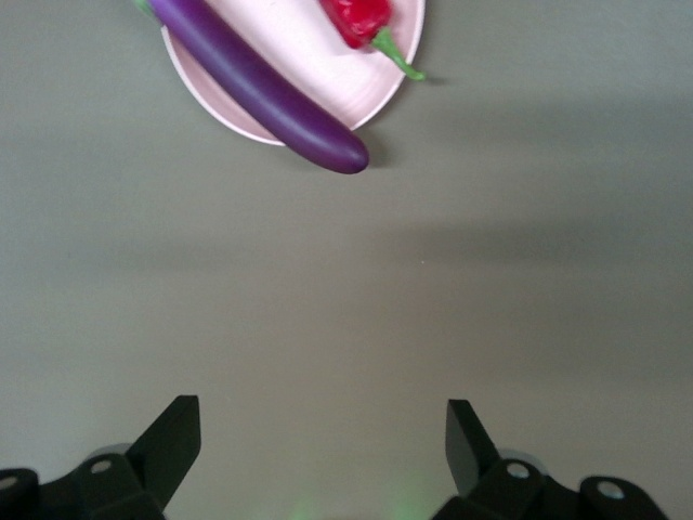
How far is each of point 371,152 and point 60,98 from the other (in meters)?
0.282

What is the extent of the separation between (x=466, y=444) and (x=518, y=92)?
0.989ft

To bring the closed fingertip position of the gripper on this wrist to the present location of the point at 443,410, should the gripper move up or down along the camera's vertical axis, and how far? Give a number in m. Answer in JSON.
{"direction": "down", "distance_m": 0.099}

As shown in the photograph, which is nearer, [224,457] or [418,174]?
[418,174]

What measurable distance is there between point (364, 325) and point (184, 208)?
0.210m

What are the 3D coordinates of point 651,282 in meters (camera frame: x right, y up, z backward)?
(0.279, -0.016, -0.385)

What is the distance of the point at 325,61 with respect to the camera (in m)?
0.335

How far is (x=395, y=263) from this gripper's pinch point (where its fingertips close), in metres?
0.251

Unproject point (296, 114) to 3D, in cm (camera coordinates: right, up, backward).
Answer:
(-3.9, 10.8, -30.1)

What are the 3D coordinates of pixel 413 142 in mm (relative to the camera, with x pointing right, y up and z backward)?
(54, 104, -357)

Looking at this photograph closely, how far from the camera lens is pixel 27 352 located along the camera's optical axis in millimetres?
489

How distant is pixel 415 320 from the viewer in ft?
1.387

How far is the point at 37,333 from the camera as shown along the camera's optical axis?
476mm

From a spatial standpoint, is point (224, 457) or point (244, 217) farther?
point (224, 457)

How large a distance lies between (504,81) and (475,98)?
0.079 feet

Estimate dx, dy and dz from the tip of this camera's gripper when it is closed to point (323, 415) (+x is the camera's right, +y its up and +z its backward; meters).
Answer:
(-0.020, -0.112, -0.319)

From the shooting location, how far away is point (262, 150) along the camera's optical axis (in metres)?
0.372

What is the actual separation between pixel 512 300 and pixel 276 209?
242mm

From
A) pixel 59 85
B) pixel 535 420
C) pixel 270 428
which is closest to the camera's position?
pixel 59 85

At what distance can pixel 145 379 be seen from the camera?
1.602 ft

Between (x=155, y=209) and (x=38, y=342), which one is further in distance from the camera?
(x=38, y=342)

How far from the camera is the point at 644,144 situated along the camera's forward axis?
34.0 centimetres

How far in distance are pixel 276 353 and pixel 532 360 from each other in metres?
0.268

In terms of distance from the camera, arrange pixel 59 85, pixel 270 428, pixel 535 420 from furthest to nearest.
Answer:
pixel 270 428
pixel 535 420
pixel 59 85

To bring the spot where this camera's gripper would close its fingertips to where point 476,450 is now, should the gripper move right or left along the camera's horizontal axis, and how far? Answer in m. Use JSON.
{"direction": "right", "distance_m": 0.046}

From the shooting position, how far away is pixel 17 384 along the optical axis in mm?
510

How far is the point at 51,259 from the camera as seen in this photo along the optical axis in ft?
1.428
